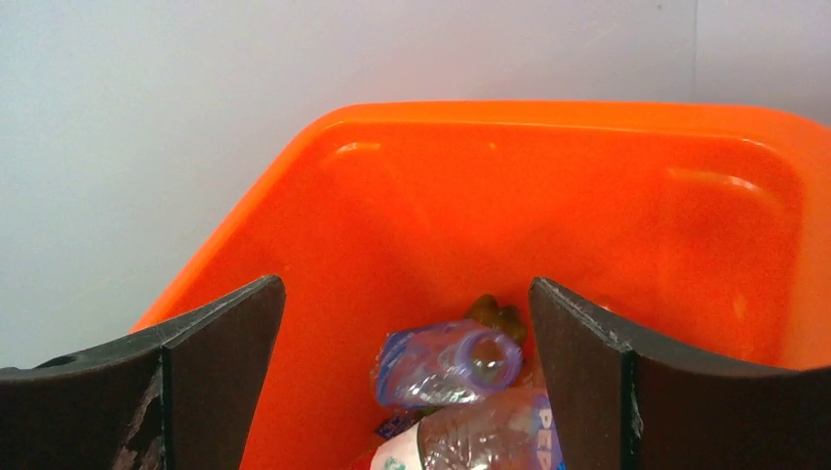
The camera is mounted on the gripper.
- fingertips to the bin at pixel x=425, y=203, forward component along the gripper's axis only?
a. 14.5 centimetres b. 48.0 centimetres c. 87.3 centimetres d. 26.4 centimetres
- a.
